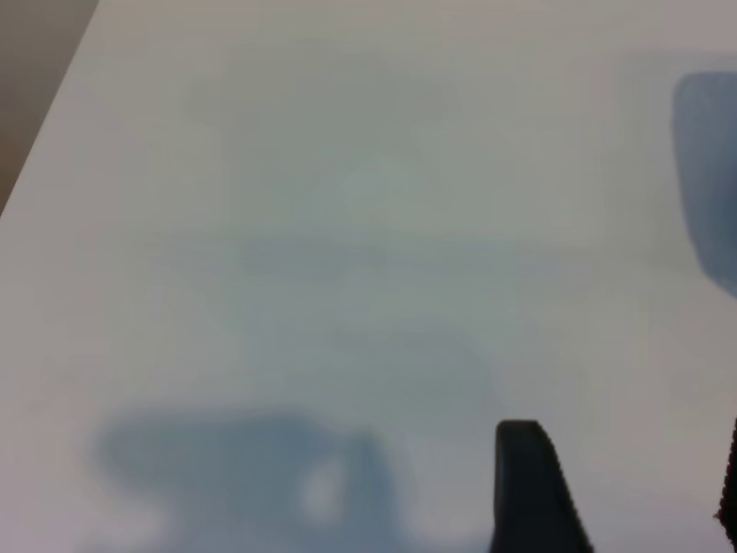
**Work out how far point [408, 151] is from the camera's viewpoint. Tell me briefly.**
I'd say 407 millimetres.

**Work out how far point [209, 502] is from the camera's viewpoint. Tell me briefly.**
I'd say 283 millimetres.

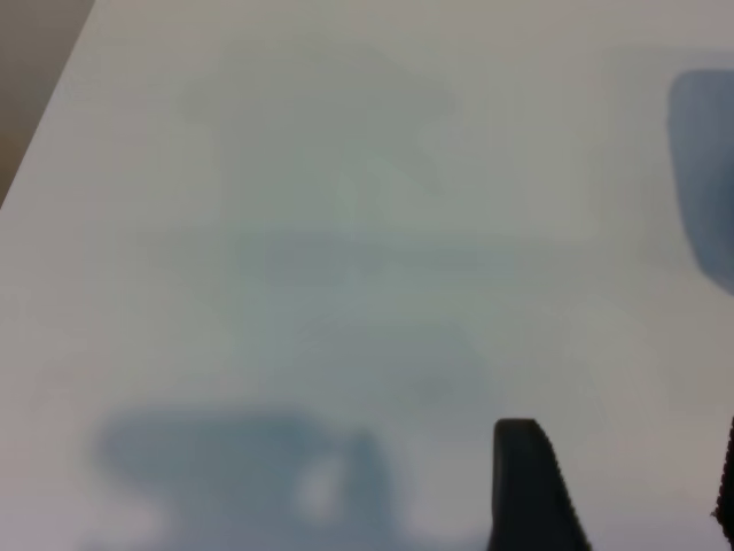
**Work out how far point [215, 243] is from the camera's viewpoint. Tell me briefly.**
I'd say 358 millimetres.

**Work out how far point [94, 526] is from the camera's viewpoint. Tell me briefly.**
I'd say 274 millimetres.

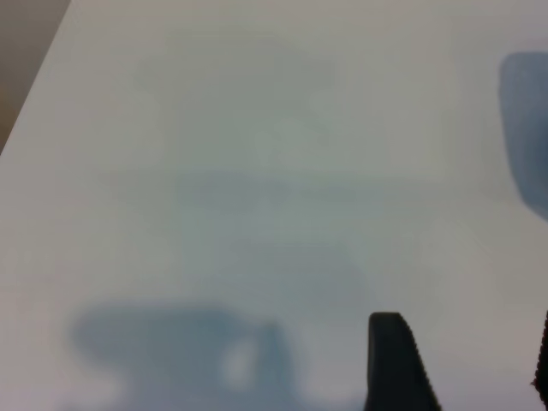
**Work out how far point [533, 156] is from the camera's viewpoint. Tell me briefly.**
I'd say 393 millimetres.

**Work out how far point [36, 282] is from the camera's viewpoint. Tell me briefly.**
I'd say 310 millimetres.

